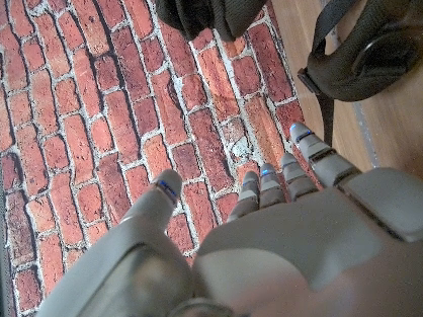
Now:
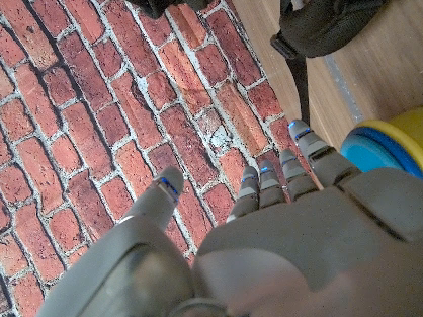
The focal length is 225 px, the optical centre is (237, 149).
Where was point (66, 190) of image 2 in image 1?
[96, 168]
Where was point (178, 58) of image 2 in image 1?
[215, 64]
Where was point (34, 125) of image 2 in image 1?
[81, 104]
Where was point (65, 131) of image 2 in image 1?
[104, 114]
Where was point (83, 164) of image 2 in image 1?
[114, 147]
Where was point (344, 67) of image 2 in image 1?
[369, 114]
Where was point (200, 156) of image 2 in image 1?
[219, 162]
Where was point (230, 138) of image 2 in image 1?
[250, 150]
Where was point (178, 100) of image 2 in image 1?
[208, 105]
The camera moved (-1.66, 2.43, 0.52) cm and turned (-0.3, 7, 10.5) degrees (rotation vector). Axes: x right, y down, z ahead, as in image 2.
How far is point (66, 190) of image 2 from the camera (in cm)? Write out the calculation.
Same point in image 1: (96, 168)
Lens distortion: small
Corrected for the turn = (96, 168) rotated by (0.3, -7, -10.5) degrees = (61, 199)
Shift in y = 199 − 190 = 9 px, too small to triangulate
Depth by eye ≈ 53.9 cm
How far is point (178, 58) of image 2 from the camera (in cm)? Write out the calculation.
Same point in image 1: (215, 64)
Lens distortion: small, but non-square pixels can throw off triangulation
Depth by eye ≈ 55.1 cm
